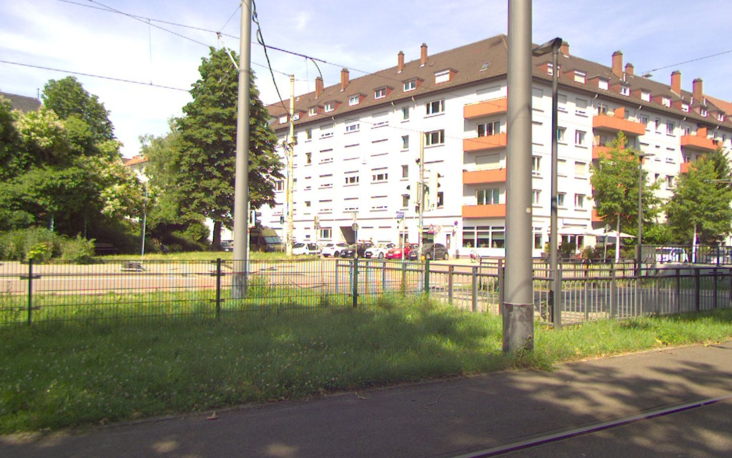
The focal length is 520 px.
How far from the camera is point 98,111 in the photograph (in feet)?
213

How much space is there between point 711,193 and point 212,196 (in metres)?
39.5

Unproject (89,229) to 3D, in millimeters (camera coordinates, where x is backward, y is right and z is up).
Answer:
(-32000, -17497, -23)

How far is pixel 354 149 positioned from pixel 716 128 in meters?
44.4

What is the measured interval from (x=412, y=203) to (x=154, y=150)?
41.9 meters

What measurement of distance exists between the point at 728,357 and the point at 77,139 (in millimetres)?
33784

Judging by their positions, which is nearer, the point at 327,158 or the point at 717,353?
the point at 717,353

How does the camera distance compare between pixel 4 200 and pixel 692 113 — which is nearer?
pixel 4 200

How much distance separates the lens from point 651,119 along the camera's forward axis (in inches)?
2325

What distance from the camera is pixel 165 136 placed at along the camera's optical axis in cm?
5132

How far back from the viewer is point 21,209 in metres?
28.6

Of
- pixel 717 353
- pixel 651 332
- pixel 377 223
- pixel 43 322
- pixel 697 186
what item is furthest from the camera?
pixel 377 223

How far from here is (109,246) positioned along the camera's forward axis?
107 feet

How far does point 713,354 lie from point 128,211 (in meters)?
32.8

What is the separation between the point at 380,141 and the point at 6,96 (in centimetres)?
3505

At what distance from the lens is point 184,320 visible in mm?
7870

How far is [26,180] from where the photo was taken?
27832 mm

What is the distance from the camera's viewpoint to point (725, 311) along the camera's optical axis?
34.2ft

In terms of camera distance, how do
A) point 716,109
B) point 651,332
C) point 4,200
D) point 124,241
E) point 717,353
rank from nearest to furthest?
point 717,353 → point 651,332 → point 4,200 → point 124,241 → point 716,109

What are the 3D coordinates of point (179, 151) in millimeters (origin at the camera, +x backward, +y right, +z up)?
(-43234, -15726, 6273)

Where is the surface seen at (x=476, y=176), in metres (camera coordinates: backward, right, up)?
(-46.98, 9.62, 4.44)

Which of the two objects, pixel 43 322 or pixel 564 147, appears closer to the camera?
pixel 43 322

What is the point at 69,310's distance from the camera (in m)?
8.32
